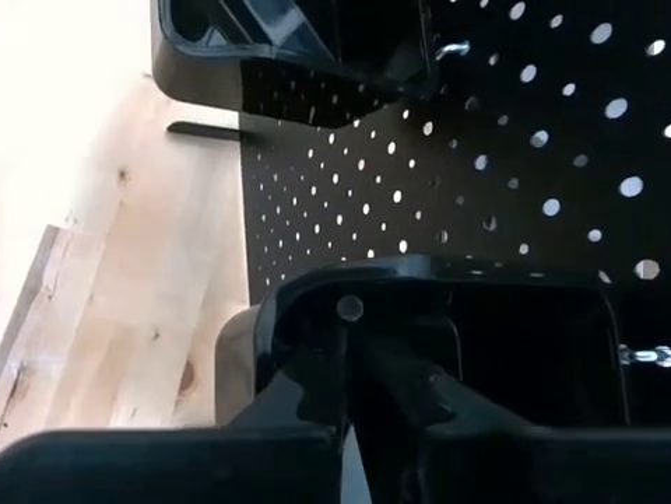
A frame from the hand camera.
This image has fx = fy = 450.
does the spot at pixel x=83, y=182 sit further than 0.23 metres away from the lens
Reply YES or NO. YES
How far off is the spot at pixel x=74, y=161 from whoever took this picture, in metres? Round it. 0.34 metres
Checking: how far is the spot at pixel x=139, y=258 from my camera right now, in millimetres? 354 millimetres
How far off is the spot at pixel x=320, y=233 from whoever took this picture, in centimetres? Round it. 33 centimetres
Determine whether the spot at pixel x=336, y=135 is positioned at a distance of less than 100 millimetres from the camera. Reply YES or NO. NO
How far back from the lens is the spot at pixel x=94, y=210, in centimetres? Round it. 34 centimetres
